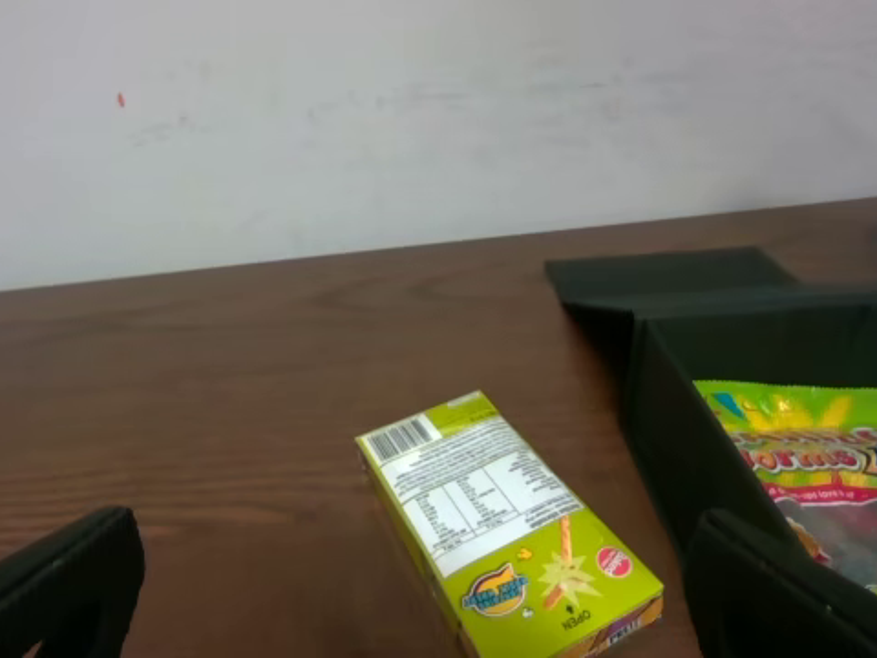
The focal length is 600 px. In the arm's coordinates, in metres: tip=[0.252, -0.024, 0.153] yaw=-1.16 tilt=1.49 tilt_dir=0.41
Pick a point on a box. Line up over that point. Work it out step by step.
Box: pixel (543, 587)
Going straight down, the gripper lands: below the picture
Error right in the picture ≈ 0.046 m
Error up in the picture ≈ 0.089 m
Picture right, in the arm's axes = (cos(yaw), sin(yaw)) = (cos(-1.16), sin(-1.16)) = (0.399, -0.917)
Picture up, in the arm's axes = (-sin(yaw), cos(yaw)) = (0.917, 0.399)
Move = error right × picture right + error up × picture up = 0.046 × (0.399, -0.917) + 0.089 × (0.917, 0.399) = (0.100, -0.007) m
Target = tip + move = (0.252, -0.024) + (0.100, -0.007) = (0.352, -0.031) m
Distance to move = √(0.100² + (-0.007)²) = 0.100 m
Already lined up (within 0.02 m)? 0.100 ≥ 0.02, so no
